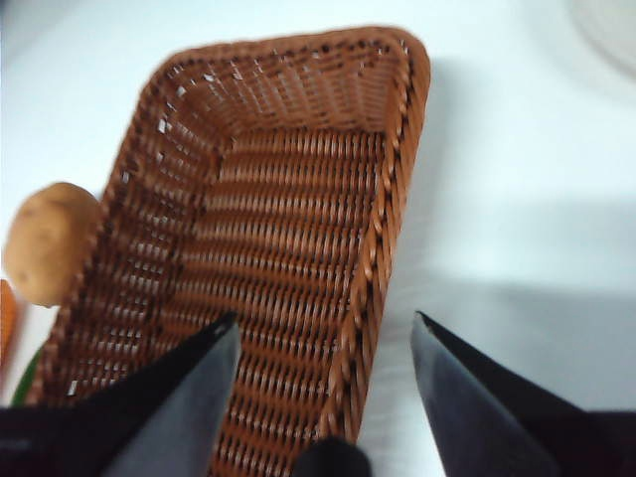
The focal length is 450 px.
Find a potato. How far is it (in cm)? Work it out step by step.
Location: (49, 241)
Edges: (23, 299), (74, 185)
Apparent size = sqrt((74 - 23)^2 + (299 - 185)^2) = 125 px
Real size: about 8.4 cm
Distance from the camera = focal length * real size / apparent size = 450 * 8.4 / 125 = 30.2 cm
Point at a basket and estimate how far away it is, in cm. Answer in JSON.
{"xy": [289, 229], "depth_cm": 28.1}
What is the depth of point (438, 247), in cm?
25.3
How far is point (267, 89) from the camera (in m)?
0.287
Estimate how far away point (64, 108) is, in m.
0.468
